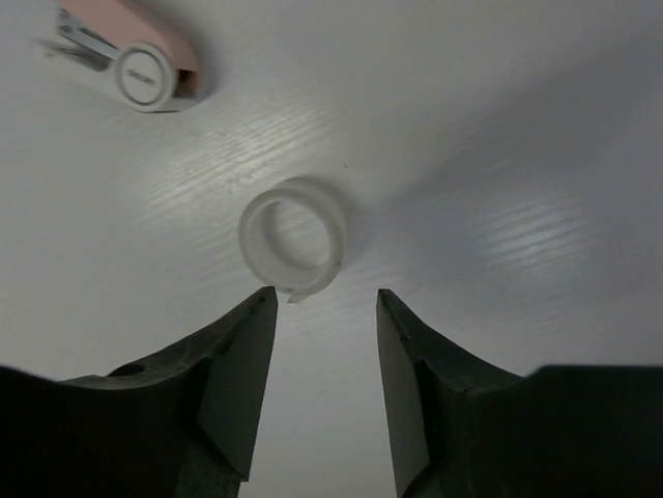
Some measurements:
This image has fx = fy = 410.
> does the camera sit more than 50 cm from the point at x=139, y=294
Return JSON.
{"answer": false}
> Please determine whether the point at x=398, y=301 is closer to the camera than the point at x=646, y=281. Return JSON.
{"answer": true}
> How far does the point at x=174, y=389 lie from the point of view of this shot (cm)? Return JSON.
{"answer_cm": 6.0}
> I'd like the distance from the camera to the point at x=346, y=453. [cm] Return JSON.
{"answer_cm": 24.8}
> Could you check if the point at x=515, y=145 is closer to the camera than 9 cm? Return JSON.
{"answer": false}
> Range to the point at x=396, y=95 (cm)? Return JSON.
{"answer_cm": 17.2}
